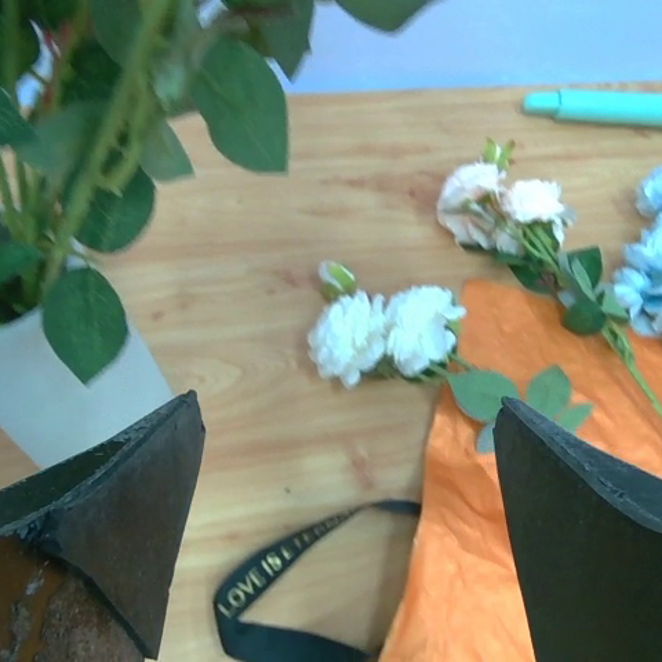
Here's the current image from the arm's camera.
If the vase located at (61, 414) were moved slightly leftward in the frame, would it get farther from the black strap located at (247, 635) in the image?
[1] yes
[2] no
1

If the aim is to nudge the vase located at (61, 414) so it ends up nearer the black strap located at (247, 635), should the gripper contact the vase located at (61, 414) on its right or left side from the camera's perspective?
[1] right
[2] left
2

